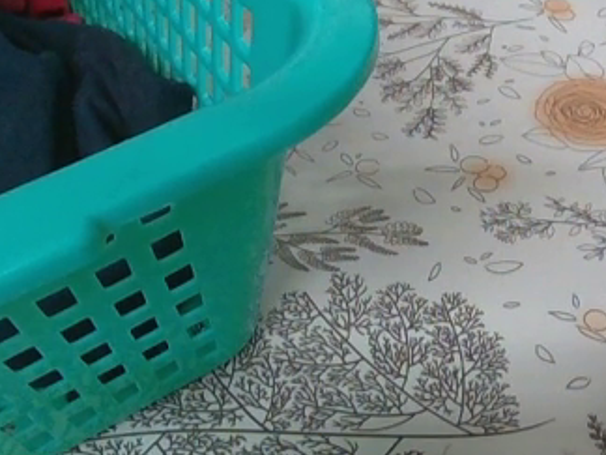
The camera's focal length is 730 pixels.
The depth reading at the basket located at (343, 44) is 4.8 inches.
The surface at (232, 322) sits 7.3 inches from the camera.
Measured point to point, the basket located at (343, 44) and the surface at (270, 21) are 1.3 inches apart.
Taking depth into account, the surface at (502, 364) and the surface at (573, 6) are 7.2 inches apart.
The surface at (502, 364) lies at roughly 7.7 inches from the camera.
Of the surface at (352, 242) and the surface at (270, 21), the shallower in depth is the surface at (270, 21).
